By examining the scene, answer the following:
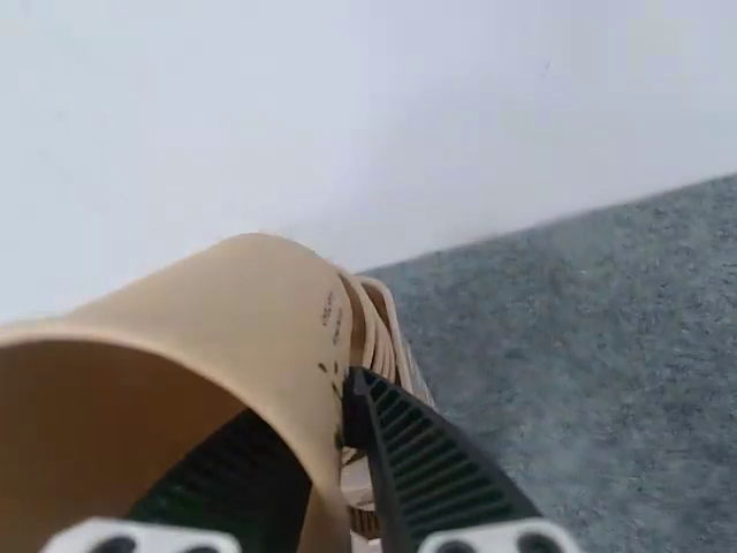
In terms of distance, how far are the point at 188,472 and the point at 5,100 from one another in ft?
1.157

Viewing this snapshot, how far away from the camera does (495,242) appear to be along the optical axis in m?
0.387

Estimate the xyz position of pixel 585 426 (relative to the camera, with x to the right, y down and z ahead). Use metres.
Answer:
(0.117, 0.085, 0.296)

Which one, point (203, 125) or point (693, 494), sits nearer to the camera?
point (693, 494)

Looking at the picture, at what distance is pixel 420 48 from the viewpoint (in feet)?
1.016

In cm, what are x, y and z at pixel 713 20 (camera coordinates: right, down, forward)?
(20.0, -15.4, 30.9)

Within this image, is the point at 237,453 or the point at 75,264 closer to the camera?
the point at 237,453

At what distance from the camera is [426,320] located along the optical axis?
368 mm

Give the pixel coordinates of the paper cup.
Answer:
[207,312]

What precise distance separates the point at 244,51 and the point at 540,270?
0.777 ft

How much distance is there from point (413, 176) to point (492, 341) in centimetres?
13.5

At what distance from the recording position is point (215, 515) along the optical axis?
8.1cm

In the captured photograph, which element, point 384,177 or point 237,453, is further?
point 384,177

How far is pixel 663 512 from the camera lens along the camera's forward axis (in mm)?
264

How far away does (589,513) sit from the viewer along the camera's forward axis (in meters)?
0.274

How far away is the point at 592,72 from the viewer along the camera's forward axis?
0.328m

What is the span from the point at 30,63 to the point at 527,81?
1.004 ft

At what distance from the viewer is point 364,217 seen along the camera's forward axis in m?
0.417
